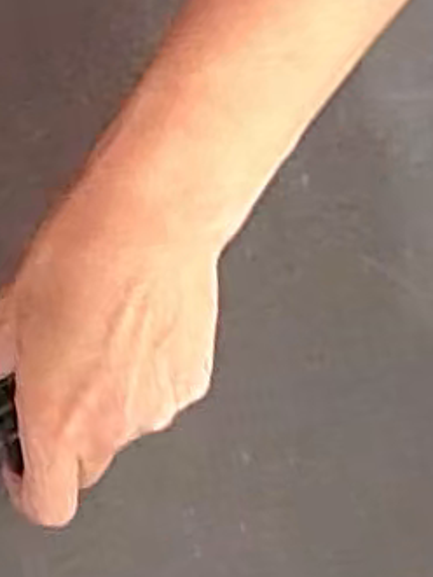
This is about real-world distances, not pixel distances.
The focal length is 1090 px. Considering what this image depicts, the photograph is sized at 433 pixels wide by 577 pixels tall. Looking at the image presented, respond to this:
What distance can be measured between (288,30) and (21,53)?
190mm

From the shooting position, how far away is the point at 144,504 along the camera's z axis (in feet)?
1.327

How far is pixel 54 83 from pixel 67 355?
0.549 ft

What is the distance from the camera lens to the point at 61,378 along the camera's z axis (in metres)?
0.340

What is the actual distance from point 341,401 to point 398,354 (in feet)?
0.099

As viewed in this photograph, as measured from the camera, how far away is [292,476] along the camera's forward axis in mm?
418

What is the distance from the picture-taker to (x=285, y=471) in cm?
41.8

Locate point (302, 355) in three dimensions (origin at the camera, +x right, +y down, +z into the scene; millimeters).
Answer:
(33, 27, 432)

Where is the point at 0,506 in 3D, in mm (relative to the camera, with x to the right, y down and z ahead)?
(-81, 81, 398)

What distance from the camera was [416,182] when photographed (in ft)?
1.489

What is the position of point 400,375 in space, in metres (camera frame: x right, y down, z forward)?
(0.072, 0.034, 0.436)

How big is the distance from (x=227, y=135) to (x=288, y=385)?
0.443 ft

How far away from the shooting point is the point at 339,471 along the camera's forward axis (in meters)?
0.422

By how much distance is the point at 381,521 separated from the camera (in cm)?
41.7

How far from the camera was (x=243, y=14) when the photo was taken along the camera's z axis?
1.018 feet

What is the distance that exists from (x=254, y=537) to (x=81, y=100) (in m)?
0.195

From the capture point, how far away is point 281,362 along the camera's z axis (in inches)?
16.90
